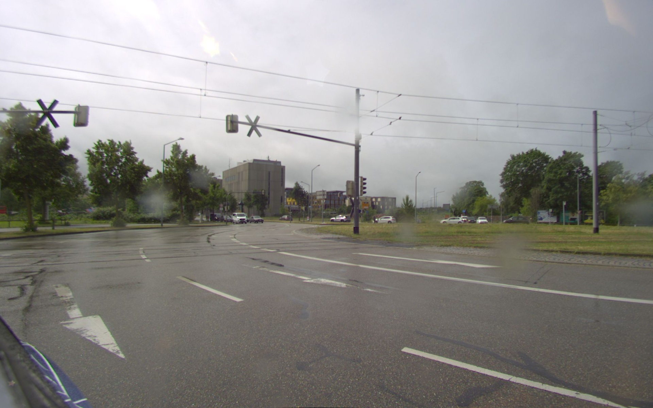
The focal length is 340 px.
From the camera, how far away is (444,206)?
246 ft

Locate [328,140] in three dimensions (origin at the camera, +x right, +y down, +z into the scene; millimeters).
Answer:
(417, -3536, 19772)

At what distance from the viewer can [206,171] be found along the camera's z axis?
47034mm

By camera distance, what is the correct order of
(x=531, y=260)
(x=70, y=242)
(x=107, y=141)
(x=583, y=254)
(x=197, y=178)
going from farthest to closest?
(x=197, y=178)
(x=107, y=141)
(x=70, y=242)
(x=583, y=254)
(x=531, y=260)

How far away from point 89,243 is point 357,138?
51.7 ft

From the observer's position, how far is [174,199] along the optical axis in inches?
1668

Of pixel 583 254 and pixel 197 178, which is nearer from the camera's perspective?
pixel 583 254

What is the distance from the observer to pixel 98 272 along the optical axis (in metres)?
8.60

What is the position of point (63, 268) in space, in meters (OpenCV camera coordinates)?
(-7.06, 1.75, 9.28)

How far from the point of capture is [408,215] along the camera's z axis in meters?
77.8

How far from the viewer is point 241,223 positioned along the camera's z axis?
209 ft

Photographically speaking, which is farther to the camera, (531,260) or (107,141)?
(107,141)

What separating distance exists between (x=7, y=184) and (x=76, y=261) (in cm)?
2076

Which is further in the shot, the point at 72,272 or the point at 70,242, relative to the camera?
the point at 70,242

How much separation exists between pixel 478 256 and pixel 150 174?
3401 cm

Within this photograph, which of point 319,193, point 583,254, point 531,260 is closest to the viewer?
point 531,260

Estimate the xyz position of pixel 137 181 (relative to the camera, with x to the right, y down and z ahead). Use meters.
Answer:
(-19.07, -2.14, 35.19)

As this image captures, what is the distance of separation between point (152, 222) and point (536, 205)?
259 ft

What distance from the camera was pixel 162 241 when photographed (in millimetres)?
18747

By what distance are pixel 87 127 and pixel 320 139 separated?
1138 centimetres

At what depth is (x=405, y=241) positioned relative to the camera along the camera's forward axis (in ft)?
52.6

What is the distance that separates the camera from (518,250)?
12.0 m

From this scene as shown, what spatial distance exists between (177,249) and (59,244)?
7534mm
